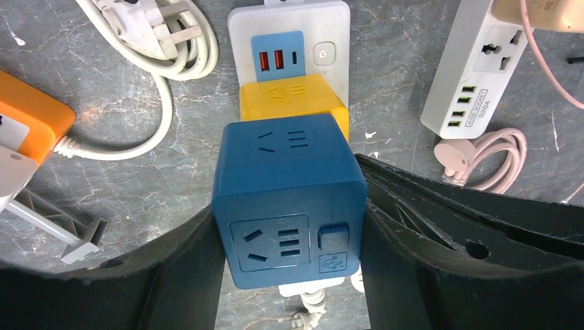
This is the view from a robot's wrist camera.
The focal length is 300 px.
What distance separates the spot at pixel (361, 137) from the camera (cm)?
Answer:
About 28.2 cm.
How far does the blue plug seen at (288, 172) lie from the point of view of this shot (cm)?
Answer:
About 11.4 cm.
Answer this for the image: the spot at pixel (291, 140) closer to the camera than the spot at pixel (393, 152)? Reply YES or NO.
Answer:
YES.
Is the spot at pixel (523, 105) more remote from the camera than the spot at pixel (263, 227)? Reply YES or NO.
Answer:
YES.
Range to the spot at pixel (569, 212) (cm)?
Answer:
About 12.7 cm.
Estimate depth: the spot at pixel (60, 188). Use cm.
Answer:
About 24.7 cm.
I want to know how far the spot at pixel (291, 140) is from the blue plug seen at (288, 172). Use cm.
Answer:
About 2.2 cm.
